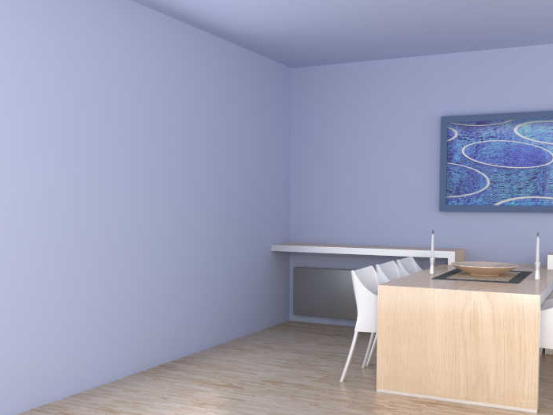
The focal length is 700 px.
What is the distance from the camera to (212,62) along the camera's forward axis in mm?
6054

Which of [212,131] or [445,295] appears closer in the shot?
[445,295]

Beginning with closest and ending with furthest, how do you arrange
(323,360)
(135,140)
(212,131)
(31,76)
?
(31,76)
(135,140)
(323,360)
(212,131)

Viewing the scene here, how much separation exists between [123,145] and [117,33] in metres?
0.77

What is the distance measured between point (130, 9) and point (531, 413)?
378 cm

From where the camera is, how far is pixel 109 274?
15.8 feet

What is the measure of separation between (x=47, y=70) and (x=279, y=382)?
2.58 metres

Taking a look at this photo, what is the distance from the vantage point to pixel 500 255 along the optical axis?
662 cm

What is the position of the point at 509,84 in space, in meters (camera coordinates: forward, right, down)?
(6.60, 2.13, -1.12)

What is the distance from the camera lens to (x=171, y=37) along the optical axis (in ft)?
18.0

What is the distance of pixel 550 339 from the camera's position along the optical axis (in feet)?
14.4

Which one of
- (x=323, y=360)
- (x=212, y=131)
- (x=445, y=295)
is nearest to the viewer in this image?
(x=445, y=295)

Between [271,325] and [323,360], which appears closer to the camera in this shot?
[323,360]

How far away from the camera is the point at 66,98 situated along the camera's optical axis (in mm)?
4433

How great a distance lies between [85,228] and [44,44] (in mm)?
1183

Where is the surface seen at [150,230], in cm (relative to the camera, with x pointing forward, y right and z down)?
(525, -95, 18)

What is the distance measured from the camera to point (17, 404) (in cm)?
404

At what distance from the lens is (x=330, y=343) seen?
633cm

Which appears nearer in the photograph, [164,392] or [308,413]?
[308,413]

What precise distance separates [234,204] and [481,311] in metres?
2.70

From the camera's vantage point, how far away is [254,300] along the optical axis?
6.80 m

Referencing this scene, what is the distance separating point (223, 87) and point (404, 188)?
2.09 metres

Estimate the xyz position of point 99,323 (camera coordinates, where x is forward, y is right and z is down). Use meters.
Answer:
(4.72, -1.21, 0.79)
